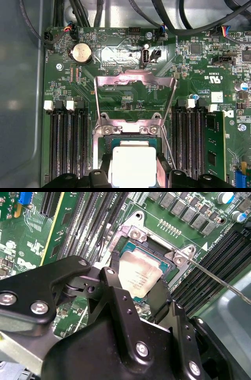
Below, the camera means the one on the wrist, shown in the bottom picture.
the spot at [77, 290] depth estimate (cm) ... 10.2
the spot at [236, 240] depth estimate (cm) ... 13.3
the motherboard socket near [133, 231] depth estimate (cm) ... 12.9
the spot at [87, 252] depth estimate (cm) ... 14.6
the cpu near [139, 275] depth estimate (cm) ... 14.4
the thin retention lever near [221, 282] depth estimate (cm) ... 15.1
